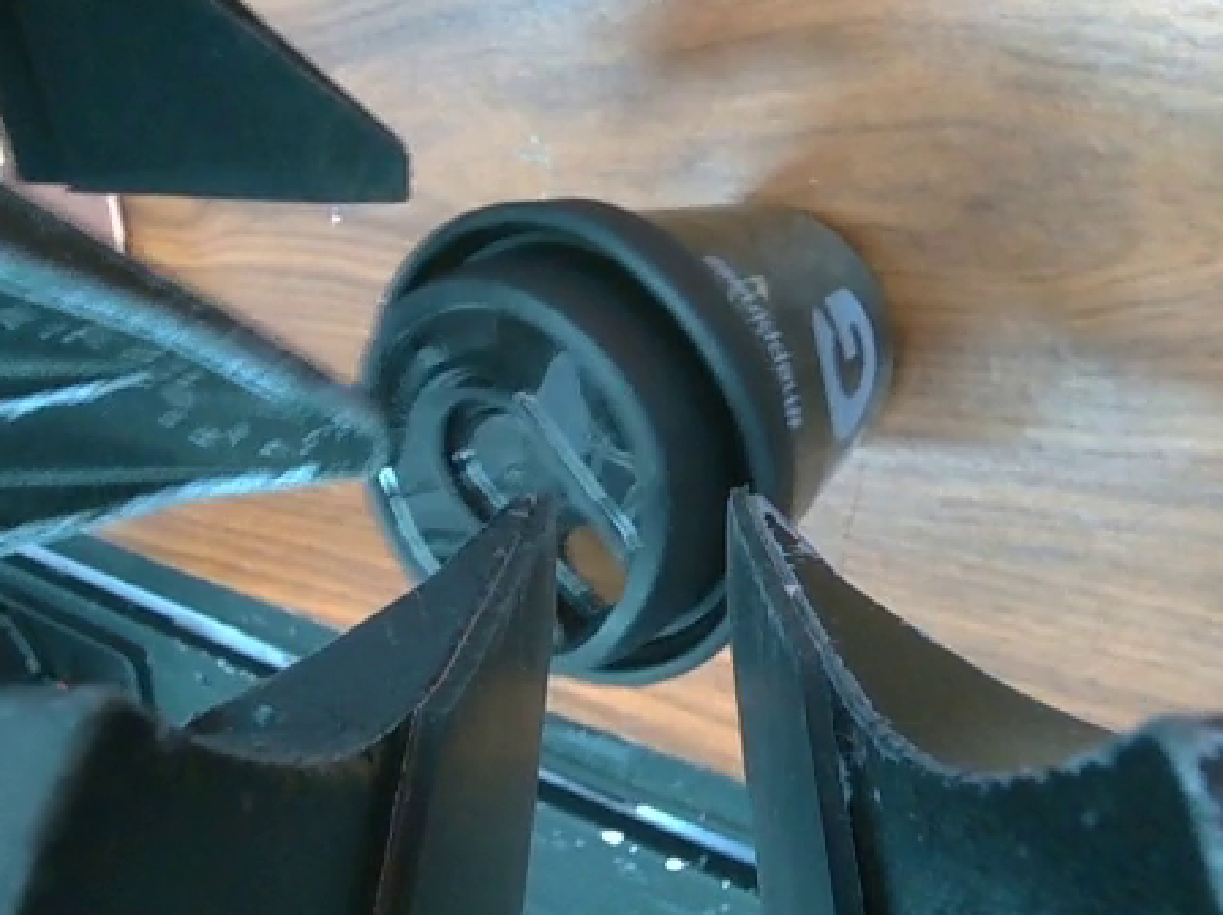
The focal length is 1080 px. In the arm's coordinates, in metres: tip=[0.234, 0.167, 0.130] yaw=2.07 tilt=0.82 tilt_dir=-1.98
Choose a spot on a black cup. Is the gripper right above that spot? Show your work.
Black cup: pixel (608, 360)
Going straight down, the gripper lands at: (683, 480)
Error right in the image ≈ -0.011 m
Error up in the image ≈ 0.017 m
Image right, in the arm's axes = (cos(yaw), sin(yaw)) = (cos(2.07), sin(2.07)) = (-0.479, 0.878)
Image up, in the arm's axes = (-sin(yaw), cos(yaw)) = (-0.878, -0.479)
Move = error right · image right + error up · image up = -0.011 · (-0.479, 0.878) + 0.017 · (-0.878, -0.479) = (-0.010, -0.018) m
Goal = tip + move = (0.234, 0.167) + (-0.010, -0.018) = (0.224, 0.149) m
Length of the move = √((-0.010)² + (-0.018)²) = 0.021 m
Lined up (within 0.02 m)? 0.021 ≥ 0.02, so no
